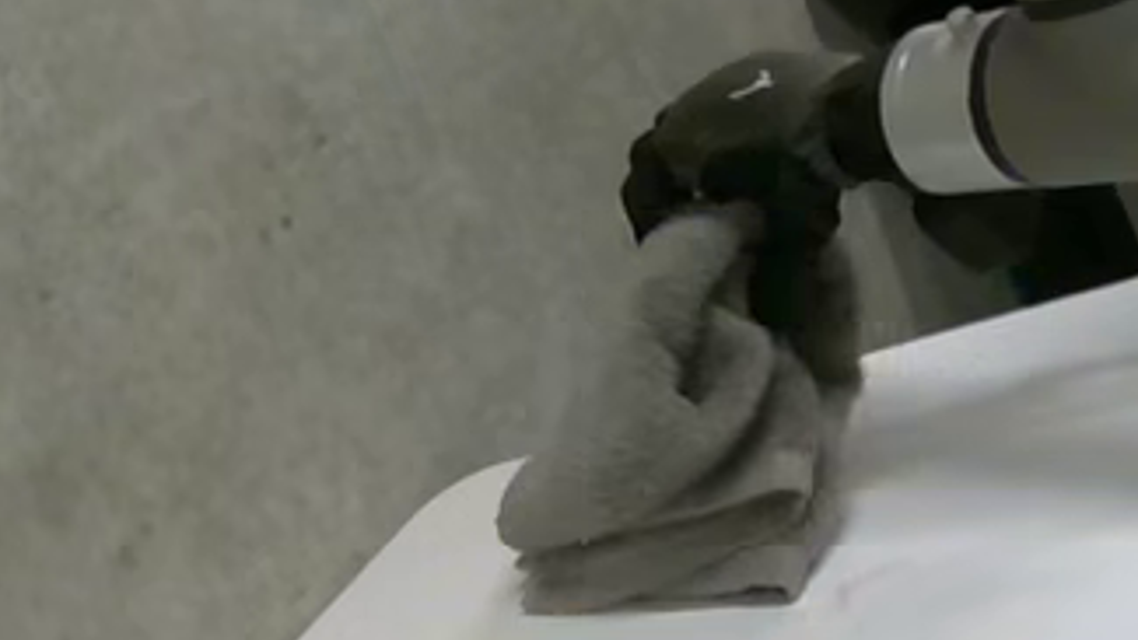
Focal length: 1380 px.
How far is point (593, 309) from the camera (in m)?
1.155
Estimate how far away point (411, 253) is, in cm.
99.4
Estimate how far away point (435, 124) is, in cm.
105.7
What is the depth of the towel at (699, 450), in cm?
62.7
